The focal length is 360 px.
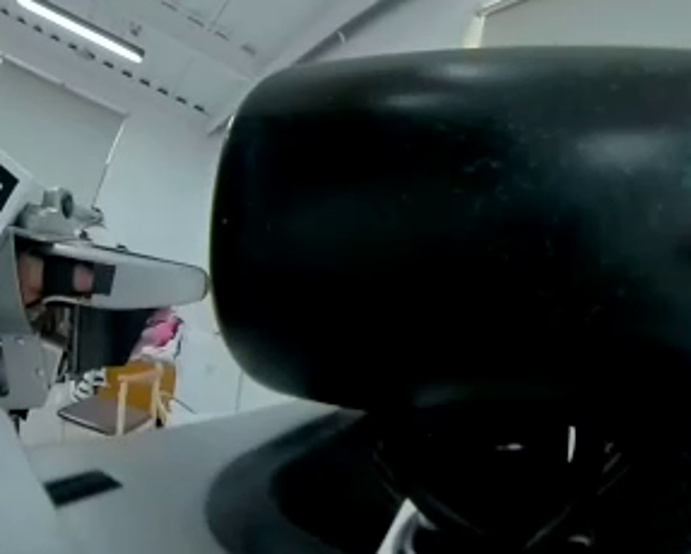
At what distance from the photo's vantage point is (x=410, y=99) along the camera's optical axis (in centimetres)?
6.1

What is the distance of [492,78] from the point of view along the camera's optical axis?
0.182 ft

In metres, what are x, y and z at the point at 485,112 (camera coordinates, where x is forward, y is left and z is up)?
(0.054, -0.022, 0.028)

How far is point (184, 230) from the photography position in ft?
14.37

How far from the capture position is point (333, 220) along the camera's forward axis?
2.62 inches

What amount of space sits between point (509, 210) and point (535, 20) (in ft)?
5.23

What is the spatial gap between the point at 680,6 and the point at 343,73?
1.38 m

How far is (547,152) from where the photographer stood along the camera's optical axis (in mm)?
49

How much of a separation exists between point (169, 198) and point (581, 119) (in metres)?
4.76

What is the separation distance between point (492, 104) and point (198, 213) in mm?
4762

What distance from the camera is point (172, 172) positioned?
13.859 ft

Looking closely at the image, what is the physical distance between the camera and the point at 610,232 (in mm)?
46

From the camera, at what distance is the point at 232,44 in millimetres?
2779

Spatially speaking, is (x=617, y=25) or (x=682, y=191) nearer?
(x=682, y=191)

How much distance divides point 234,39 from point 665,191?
3.37 m

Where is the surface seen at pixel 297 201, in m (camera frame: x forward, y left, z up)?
(0.070, 0.009, 0.014)

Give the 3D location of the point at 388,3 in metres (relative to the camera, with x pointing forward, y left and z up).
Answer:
(1.729, -0.132, 1.526)

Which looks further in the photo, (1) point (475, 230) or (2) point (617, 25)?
(2) point (617, 25)

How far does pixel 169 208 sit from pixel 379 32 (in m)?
3.35

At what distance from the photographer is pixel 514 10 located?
1.18 meters
